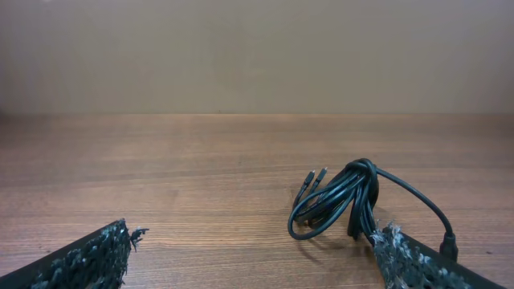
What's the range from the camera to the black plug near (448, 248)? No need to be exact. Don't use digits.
twenty-eight centimetres
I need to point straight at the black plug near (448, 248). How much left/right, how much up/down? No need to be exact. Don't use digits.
right by twenty centimetres, then down by fifteen centimetres
